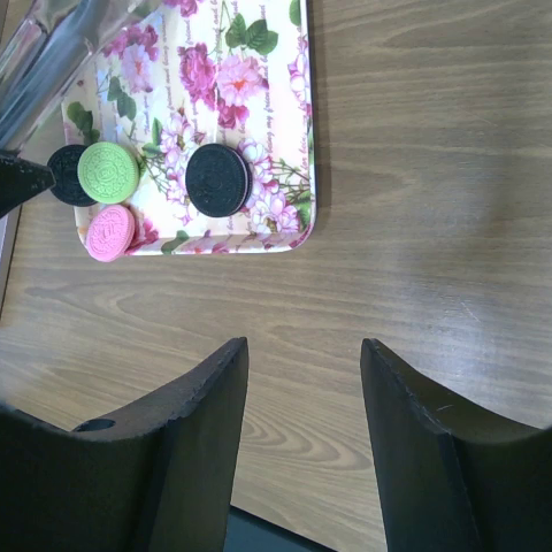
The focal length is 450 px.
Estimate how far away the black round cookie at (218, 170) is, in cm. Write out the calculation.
Actual size: about 4.5 cm
Edge pixels: (218, 144), (218, 216)
Size in pixels = 216 - 144 = 72 px
Depth = focal length * actual size / size in pixels = 450 * 4.5 / 72 = 28.1 cm
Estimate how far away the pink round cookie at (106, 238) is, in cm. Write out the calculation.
Actual size: about 4.3 cm
Edge pixels: (94, 257), (126, 210)
Size in pixels = sqrt((126 - 94)^2 + (257 - 210)^2) = 57 px
Depth = focal length * actual size / size in pixels = 450 * 4.3 / 57 = 33.9 cm
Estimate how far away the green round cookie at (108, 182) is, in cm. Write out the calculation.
Actual size: about 4.3 cm
Edge pixels: (108, 143), (108, 204)
Size in pixels = 204 - 143 = 61 px
Depth = focal length * actual size / size in pixels = 450 * 4.3 / 61 = 31.7 cm
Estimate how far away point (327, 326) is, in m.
0.278
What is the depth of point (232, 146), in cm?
28.6
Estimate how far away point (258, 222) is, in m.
0.287
